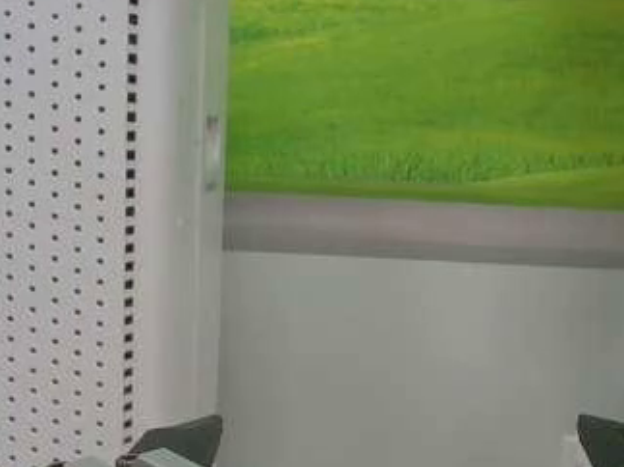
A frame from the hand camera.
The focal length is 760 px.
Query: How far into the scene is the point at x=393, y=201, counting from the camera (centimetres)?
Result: 108.3 cm, roughly.
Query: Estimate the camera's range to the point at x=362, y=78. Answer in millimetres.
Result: 1063 mm from the camera.
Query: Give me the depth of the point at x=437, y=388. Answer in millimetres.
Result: It's roughly 1115 mm from the lens.
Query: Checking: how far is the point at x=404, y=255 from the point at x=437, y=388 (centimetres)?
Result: ~20.7 cm
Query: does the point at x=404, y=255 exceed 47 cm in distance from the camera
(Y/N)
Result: Y
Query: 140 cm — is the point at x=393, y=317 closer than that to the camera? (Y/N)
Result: Y
